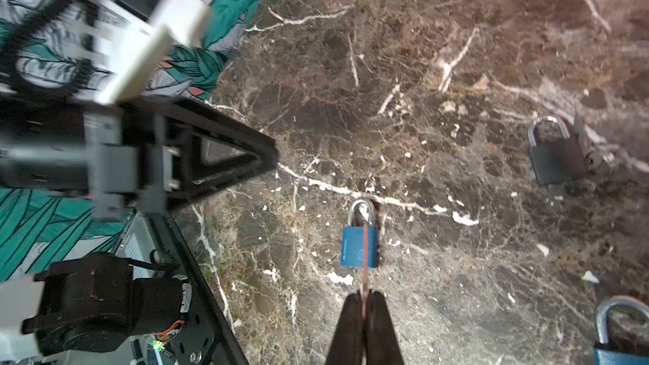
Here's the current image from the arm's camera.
<question>To get the steel shackle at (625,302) to the horizontal middle of the wrist-camera image, which way does it need to be moved sideways?</question>
<answer>left</answer>
<question>Taking the steel shackle as the starting point, is the black padlock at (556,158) up or down in the frame?</question>
<answer>up</answer>
